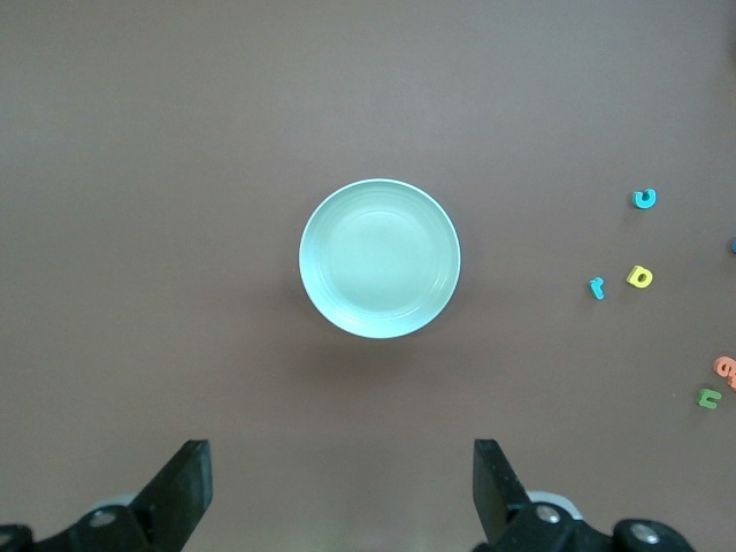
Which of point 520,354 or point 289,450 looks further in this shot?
point 289,450

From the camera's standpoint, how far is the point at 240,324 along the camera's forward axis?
23.42 inches

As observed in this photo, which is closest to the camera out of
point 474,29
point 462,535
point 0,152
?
point 474,29

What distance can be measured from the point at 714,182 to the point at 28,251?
87.8cm

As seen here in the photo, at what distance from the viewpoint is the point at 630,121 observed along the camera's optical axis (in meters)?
0.526

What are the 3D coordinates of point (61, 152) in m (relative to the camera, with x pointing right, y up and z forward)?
(-0.393, 0.163, 0.560)

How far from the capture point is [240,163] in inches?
21.80

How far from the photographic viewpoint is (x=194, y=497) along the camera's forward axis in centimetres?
13.7

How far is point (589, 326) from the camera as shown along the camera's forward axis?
578 millimetres

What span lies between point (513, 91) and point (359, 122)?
186 millimetres

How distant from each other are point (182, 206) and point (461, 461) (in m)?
0.510

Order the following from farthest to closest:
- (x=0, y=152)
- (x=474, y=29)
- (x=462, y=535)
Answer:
(x=462, y=535) > (x=0, y=152) > (x=474, y=29)

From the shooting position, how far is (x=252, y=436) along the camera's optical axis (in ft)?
2.056

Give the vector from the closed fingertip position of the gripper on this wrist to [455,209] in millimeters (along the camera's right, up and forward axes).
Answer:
(115, 151, 391)

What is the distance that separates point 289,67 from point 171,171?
195 mm

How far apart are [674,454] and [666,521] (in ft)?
0.344

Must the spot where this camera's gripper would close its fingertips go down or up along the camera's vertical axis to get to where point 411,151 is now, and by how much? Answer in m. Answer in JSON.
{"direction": "up", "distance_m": 0.220}

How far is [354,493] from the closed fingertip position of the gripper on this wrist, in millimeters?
534

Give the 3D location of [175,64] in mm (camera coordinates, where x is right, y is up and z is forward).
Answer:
(-237, 261, 533)

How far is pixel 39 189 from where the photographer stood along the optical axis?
570 mm

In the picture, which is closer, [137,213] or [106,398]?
[137,213]

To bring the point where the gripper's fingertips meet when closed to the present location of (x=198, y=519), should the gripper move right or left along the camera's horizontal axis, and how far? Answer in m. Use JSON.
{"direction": "left", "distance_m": 0.045}

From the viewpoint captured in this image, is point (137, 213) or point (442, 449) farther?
point (442, 449)

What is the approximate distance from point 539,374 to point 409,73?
16.44 inches

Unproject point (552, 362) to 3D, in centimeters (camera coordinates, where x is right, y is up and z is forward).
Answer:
(24.0, -10.9, 59.0)

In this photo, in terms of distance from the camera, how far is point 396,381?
1.975ft

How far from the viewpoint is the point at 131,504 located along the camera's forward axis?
4.46 inches
